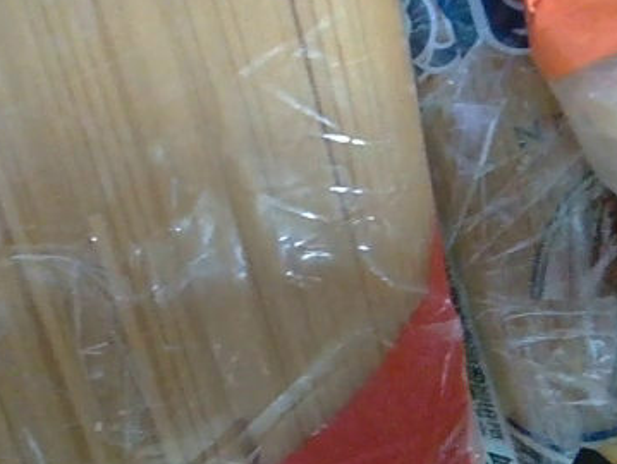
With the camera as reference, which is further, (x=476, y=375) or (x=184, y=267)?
(x=476, y=375)

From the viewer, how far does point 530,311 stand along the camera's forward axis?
0.115m

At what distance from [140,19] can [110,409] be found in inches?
2.18

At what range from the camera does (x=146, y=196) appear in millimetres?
92

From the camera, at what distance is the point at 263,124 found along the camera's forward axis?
0.094 metres

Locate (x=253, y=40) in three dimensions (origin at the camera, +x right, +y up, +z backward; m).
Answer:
(-0.008, 0.026, -0.092)

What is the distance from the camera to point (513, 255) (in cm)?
11.2

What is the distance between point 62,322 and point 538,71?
7.9cm

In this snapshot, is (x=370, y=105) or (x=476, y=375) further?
(x=476, y=375)

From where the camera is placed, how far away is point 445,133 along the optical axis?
108mm

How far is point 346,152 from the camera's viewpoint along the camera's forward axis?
0.099m

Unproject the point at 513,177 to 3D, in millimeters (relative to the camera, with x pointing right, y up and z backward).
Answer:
(32, 8, -109)

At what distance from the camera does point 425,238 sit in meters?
0.107

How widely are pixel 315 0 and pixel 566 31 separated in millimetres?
33

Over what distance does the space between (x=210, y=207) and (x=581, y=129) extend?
5.3 centimetres

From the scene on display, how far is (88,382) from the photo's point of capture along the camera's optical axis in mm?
95

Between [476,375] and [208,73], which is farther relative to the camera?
[476,375]

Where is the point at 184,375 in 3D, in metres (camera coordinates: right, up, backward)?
(-0.018, -0.021, -0.098)

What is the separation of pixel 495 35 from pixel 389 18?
0.054ft

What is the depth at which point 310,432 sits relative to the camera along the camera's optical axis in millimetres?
103

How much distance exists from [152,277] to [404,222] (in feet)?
0.127
